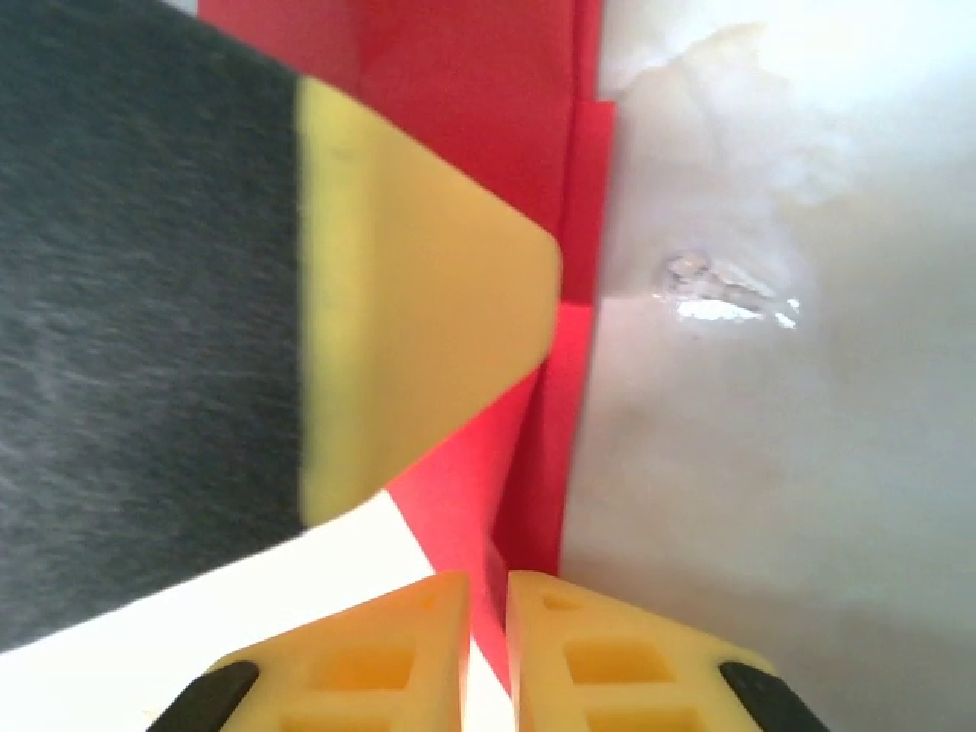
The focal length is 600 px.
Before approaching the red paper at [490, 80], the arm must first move 0.0 centimetres to the left and 7.3 centimetres up.
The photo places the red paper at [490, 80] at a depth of 9.1 centimetres.
